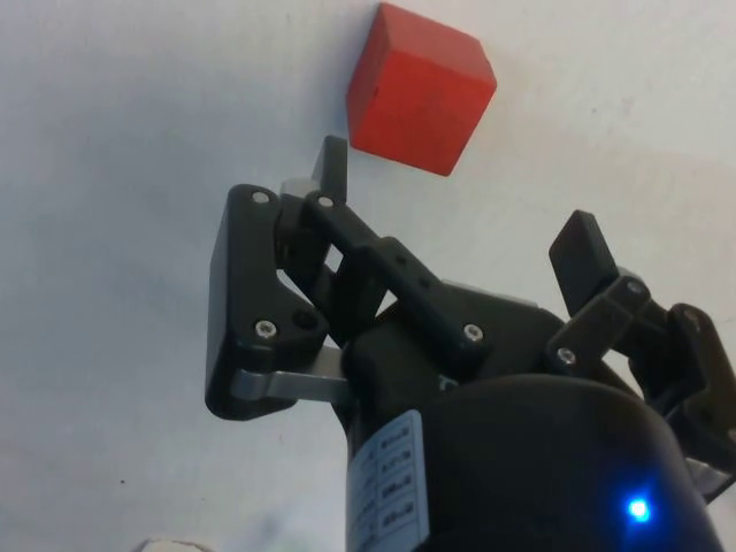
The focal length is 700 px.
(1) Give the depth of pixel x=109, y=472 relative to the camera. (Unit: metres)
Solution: It's roughly 0.540 metres from the lens.
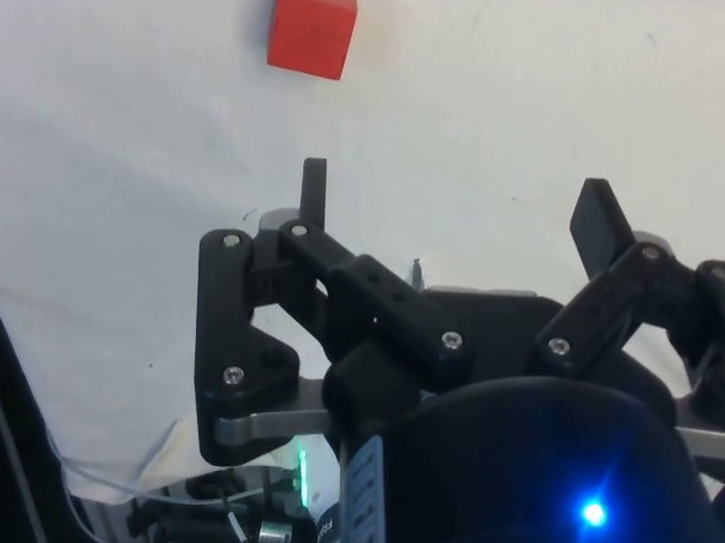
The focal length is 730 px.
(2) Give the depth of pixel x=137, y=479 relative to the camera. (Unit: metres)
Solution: It's roughly 0.837 metres from the lens.
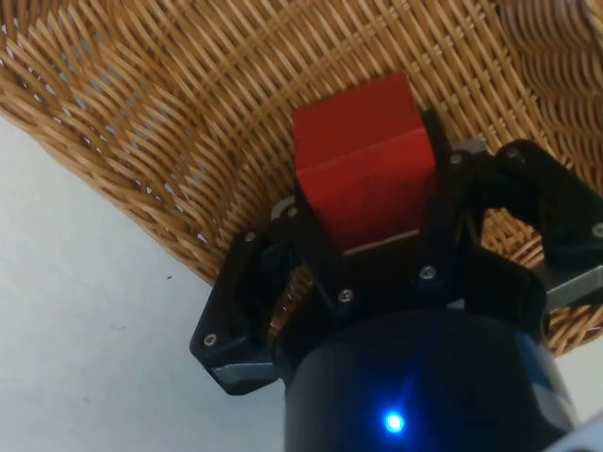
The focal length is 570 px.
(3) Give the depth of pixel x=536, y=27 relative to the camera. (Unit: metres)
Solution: It's roughly 0.224 metres from the lens.
